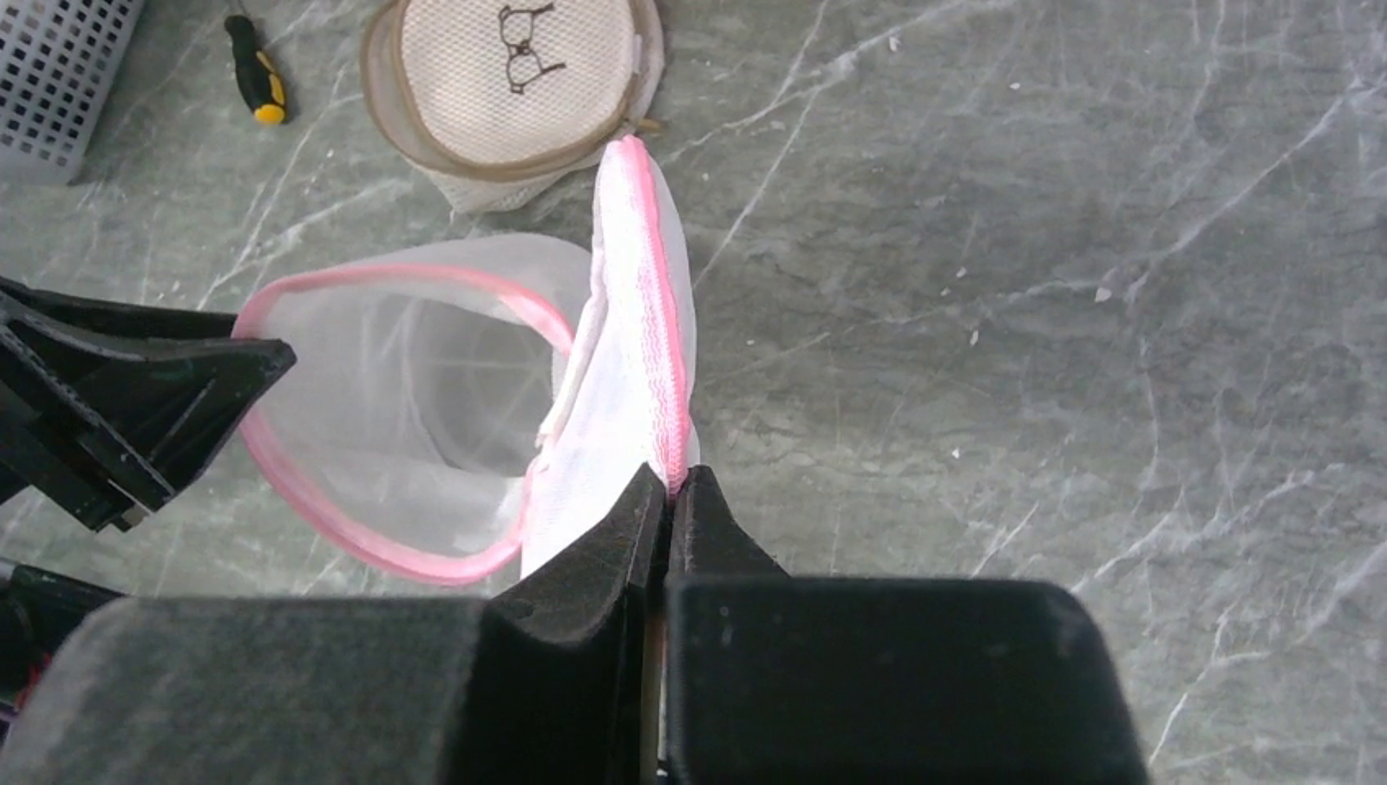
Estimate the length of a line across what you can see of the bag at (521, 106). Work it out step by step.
Physical span: about 17.3 cm
Edge pixels: (367, 106), (648, 106)
Span in pixels = 648 - 367 = 281 px
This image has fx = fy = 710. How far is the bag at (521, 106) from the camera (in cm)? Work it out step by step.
Depth = focal length * physical span / span in pixels = 710 * 17.3 / 281 = 43.7 cm
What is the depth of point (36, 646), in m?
0.466
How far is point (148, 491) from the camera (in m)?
0.271
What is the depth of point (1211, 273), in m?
0.393
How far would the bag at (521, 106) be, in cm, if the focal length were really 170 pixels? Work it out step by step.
Depth = focal length * physical span / span in pixels = 170 * 17.3 / 281 = 10.5 cm
